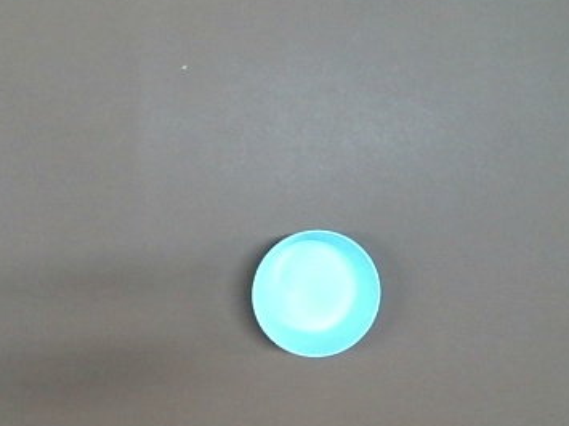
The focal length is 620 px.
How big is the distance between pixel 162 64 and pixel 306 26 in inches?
5.61

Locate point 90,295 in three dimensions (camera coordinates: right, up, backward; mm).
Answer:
(-193, -82, -598)

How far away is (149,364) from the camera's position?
1.990 feet

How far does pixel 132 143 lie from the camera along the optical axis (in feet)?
1.962

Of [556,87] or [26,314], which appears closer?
[26,314]

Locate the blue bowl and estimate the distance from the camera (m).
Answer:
(314,293), 0.613 m

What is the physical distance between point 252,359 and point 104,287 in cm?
16.5

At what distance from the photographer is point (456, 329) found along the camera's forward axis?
637 mm

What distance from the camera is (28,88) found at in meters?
0.586

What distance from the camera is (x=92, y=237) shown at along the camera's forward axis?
23.49 inches

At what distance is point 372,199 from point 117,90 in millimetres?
269

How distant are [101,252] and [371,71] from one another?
0.315 m

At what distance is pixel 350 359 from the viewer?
0.628 meters

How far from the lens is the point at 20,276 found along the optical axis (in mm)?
591

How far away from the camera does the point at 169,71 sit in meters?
0.599

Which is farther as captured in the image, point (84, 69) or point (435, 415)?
point (435, 415)

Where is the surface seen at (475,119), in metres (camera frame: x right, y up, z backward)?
(0.183, 0.090, -0.630)
